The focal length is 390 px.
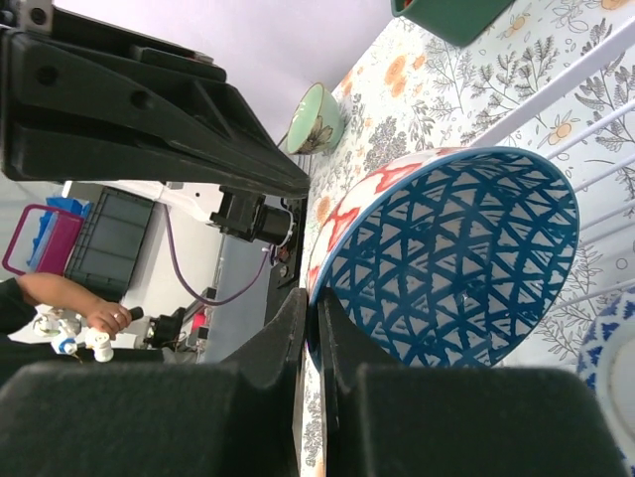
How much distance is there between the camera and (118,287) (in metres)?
2.265

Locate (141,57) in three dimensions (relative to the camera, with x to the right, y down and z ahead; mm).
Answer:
(-83, -87, 181)

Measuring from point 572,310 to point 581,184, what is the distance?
0.084m

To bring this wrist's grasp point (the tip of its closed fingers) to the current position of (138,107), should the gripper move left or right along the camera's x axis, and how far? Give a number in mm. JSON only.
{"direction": "left", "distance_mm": 75}

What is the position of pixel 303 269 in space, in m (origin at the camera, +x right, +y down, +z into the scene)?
(-0.023, 0.041, 0.600)

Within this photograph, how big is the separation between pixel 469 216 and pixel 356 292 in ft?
0.206

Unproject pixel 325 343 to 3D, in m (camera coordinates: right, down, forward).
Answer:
(0.002, 0.023, 0.090)

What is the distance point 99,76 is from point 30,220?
8.714ft

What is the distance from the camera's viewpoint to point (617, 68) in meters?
0.259

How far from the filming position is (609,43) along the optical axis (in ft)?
0.476

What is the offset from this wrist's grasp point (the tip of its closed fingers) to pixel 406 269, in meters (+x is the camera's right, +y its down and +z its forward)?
(0.045, -0.006, 0.043)

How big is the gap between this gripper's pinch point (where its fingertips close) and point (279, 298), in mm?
511

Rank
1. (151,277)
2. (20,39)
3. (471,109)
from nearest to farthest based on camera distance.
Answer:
(20,39)
(471,109)
(151,277)

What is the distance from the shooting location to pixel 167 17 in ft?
2.212

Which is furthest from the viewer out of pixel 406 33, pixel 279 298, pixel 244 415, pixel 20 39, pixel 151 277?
pixel 151 277

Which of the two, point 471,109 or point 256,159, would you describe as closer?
point 256,159

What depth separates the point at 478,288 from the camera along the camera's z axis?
19.1 cm

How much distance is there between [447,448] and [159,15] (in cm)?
81.4

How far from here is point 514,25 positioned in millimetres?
356

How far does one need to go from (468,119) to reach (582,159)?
0.434ft

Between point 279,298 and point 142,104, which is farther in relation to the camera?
point 279,298

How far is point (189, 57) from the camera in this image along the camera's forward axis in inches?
7.98

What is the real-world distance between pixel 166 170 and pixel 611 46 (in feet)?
0.617

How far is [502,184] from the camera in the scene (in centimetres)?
16.4

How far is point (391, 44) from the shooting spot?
0.570m

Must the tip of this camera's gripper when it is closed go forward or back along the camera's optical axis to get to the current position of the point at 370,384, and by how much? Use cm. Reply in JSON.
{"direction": "back", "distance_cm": 11.6}
